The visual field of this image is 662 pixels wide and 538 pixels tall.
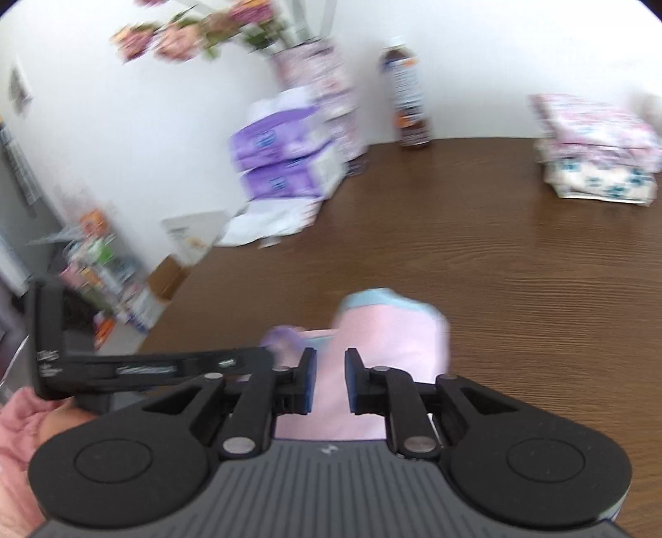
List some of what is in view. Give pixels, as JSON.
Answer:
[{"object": "pink sleeve", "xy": [16, 434]}]

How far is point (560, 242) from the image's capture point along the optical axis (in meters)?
0.273

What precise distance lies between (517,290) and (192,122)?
34.21 inches

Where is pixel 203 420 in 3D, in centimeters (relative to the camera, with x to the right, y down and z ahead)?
(-3.1, 3.5, 6.6)

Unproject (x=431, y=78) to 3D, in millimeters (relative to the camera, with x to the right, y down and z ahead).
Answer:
(184, -368, 458)

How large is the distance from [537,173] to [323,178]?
0.333 m

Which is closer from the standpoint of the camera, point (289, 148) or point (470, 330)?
point (470, 330)

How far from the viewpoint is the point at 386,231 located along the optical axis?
1.235 ft

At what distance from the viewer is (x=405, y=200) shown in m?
0.413

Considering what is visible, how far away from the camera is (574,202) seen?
0.997 feet

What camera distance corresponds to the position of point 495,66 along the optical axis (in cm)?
39.2

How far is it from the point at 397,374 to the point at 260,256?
0.356m

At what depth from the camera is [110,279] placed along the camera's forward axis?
141.1 centimetres

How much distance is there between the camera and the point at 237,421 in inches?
2.49

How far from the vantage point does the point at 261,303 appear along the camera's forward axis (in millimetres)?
356

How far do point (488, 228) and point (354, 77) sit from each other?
399mm

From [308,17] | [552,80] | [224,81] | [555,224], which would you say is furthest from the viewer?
[224,81]

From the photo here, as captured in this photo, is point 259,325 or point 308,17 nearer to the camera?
point 259,325
